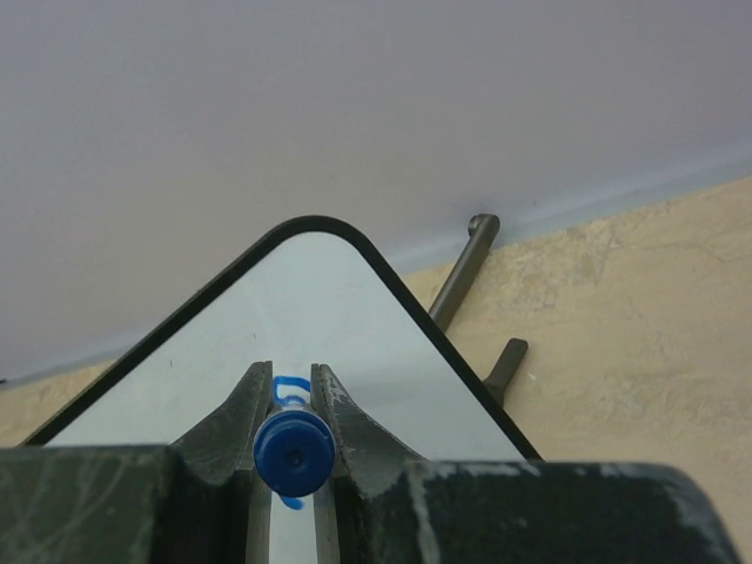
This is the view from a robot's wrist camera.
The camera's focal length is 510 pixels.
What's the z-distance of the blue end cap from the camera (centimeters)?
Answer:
8.3 cm
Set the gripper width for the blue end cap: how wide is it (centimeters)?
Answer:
1.3 cm
